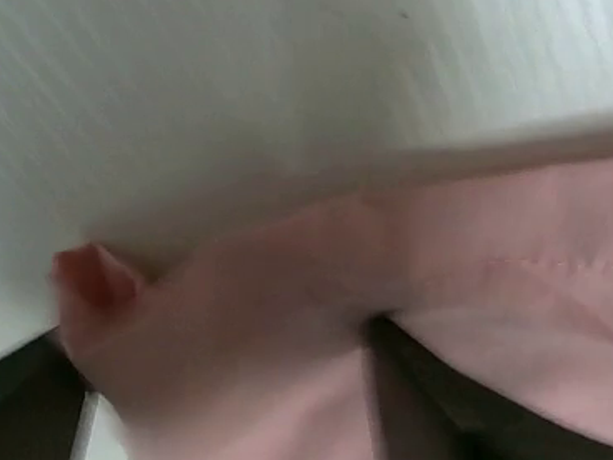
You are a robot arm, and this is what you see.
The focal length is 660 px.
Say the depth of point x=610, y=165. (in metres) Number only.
0.124

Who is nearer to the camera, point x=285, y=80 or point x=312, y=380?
point x=285, y=80

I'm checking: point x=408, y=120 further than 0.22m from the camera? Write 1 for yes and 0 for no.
0

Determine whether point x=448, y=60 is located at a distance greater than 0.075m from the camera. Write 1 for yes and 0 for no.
1

